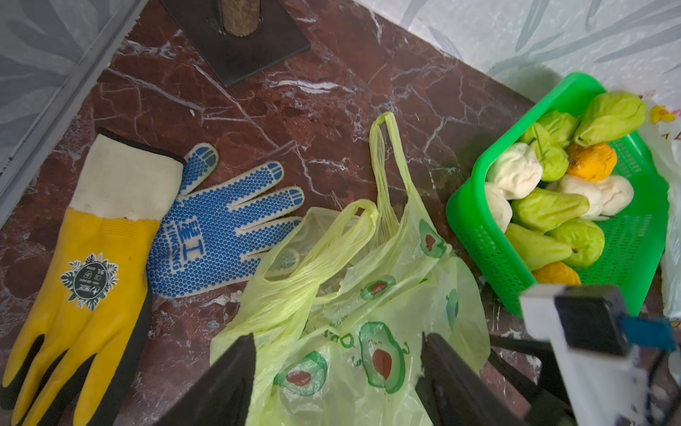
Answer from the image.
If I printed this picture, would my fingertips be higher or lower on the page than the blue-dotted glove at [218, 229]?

In the picture, the fingertips appear lower than the blue-dotted glove at [218, 229].

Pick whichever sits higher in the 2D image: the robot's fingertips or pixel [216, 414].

In the 2D image, the robot's fingertips appear higher than pixel [216, 414].

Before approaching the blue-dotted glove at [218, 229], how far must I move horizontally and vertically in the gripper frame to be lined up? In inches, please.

The gripper should go 5.2 inches to the left and 1.8 inches down.

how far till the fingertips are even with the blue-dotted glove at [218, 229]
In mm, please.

Roughly 163 millimetres.

